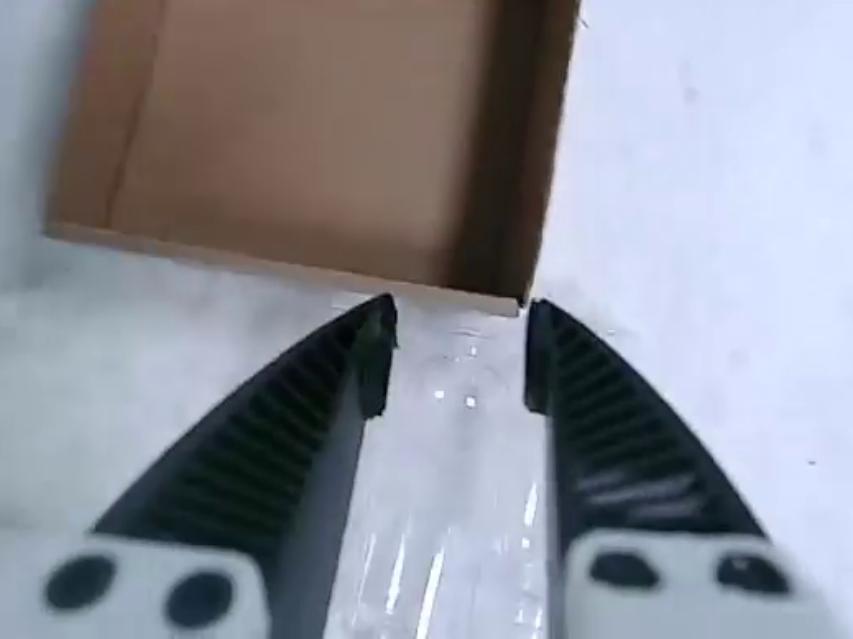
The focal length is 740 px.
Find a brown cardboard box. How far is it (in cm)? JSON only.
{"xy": [326, 59], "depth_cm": 30.3}
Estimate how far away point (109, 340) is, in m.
0.279
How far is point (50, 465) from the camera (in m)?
0.269
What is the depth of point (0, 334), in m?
0.276
